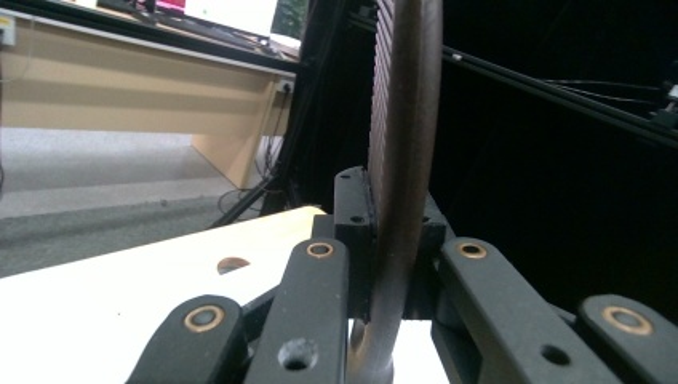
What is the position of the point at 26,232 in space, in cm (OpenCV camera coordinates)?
(-109.8, 14.3, 121.0)

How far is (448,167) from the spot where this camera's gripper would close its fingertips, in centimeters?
114.7

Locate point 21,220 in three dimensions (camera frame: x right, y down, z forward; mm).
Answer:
(-1148, 101, 1247)

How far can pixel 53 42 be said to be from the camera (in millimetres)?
1083

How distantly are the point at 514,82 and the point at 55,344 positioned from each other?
1.136 metres

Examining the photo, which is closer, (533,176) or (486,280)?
(486,280)

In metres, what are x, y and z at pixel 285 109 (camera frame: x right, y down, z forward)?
(-0.289, -0.448, 1.884)

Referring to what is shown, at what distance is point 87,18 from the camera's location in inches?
36.07

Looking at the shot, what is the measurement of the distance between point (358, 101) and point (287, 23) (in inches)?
40.59

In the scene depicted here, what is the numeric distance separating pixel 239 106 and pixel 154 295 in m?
1.470

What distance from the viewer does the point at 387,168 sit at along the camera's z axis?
0.069 meters

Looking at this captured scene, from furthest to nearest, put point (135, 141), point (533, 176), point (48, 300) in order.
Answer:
point (135, 141) > point (533, 176) > point (48, 300)

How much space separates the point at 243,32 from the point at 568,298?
1.783 metres

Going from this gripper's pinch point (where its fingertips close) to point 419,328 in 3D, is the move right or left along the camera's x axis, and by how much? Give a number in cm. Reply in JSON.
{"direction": "right", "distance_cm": 9.5}

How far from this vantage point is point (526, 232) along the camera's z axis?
107.6 cm

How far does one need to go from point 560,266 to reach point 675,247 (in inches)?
10.25

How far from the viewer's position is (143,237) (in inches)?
54.30

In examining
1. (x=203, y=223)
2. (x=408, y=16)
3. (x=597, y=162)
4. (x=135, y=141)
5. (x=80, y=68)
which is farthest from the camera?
(x=135, y=141)

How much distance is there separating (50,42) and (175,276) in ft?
3.738

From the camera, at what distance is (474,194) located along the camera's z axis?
115.6 cm

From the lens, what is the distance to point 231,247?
1.573 ft

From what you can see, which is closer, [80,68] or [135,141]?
[80,68]

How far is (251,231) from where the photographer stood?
529mm

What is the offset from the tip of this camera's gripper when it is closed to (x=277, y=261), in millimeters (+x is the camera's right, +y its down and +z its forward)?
(-92, 91, 352)

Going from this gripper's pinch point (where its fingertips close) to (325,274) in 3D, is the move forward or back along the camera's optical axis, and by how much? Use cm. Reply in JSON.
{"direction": "back", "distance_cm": 4.3}

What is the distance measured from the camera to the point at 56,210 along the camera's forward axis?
1.342 meters
